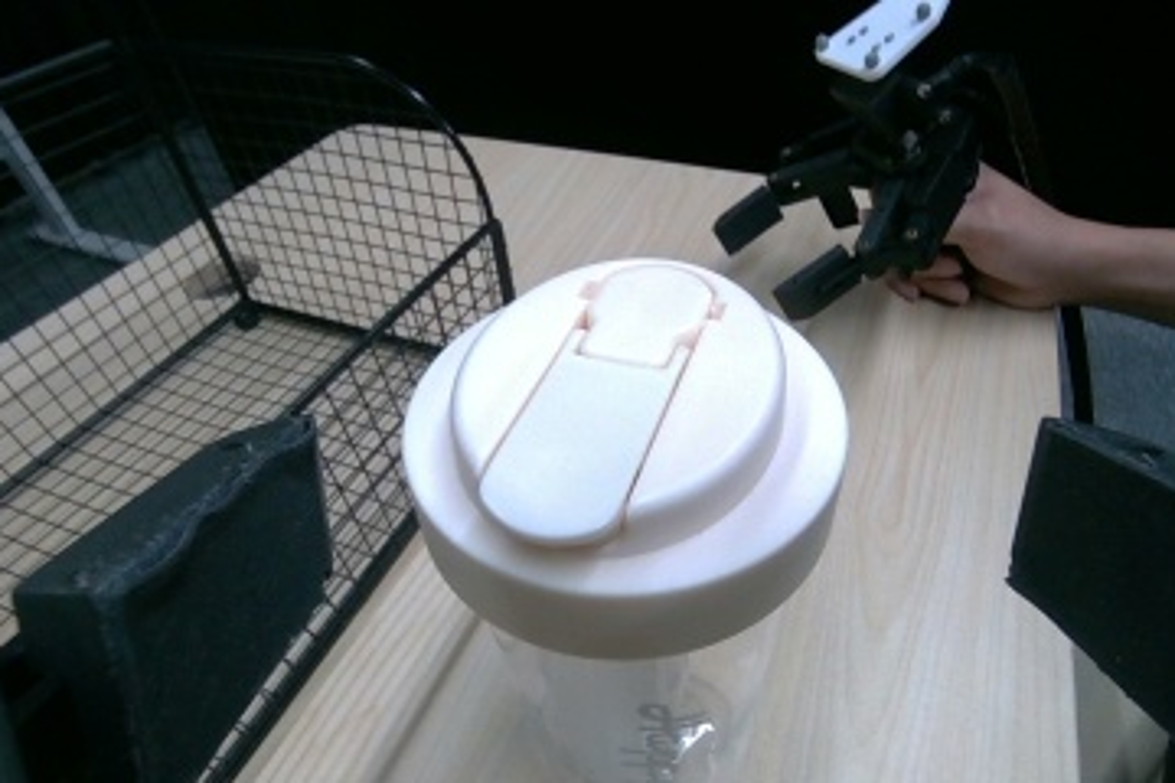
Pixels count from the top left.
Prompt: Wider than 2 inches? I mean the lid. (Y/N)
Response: Y

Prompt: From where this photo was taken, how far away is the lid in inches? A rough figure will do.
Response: 5

